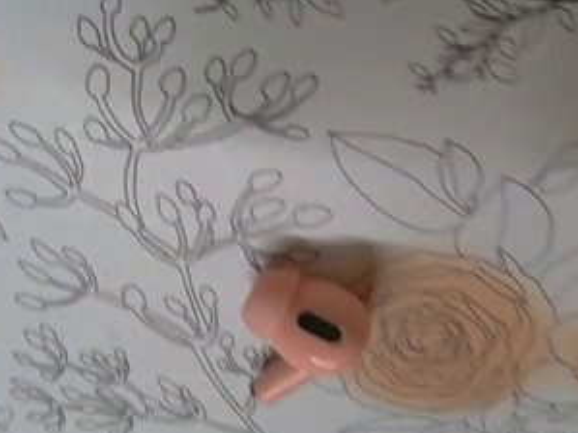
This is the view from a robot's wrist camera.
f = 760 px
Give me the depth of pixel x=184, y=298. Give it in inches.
approximately 5.4 inches
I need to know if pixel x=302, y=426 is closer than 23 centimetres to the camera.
yep
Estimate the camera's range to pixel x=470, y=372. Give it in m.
approximately 0.139 metres
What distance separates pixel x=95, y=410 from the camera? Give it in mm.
approximately 156 millimetres
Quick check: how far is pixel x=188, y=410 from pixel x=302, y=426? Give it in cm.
approximately 2.3 centimetres
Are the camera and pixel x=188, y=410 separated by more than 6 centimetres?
yep
